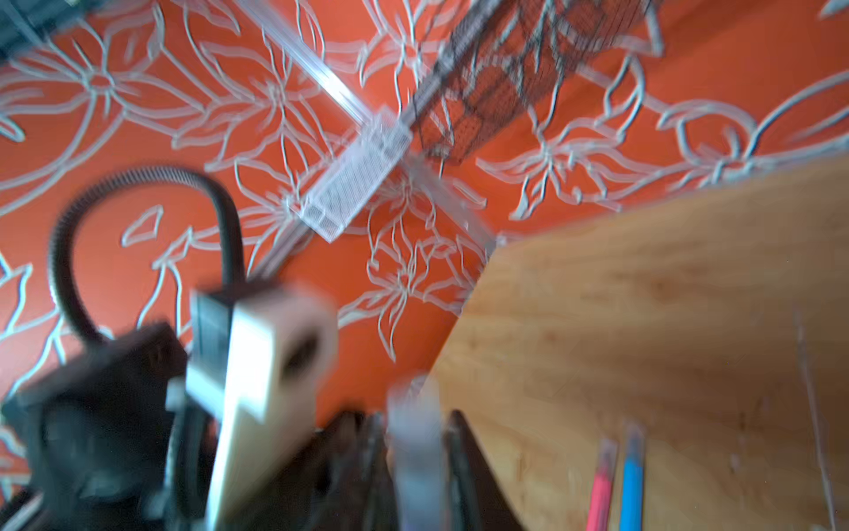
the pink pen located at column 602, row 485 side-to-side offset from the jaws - right: 18.9 cm
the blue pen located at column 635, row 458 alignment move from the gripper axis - right: 21.7 cm; down: 20.6 cm
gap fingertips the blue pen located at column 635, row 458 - 31.9 cm
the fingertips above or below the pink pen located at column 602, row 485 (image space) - above
